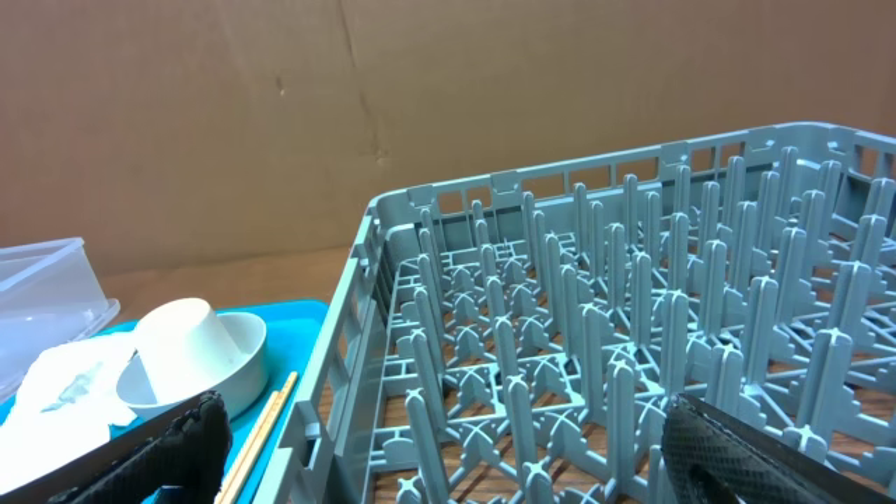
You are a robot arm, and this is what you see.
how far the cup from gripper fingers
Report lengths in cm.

around 33.0 cm

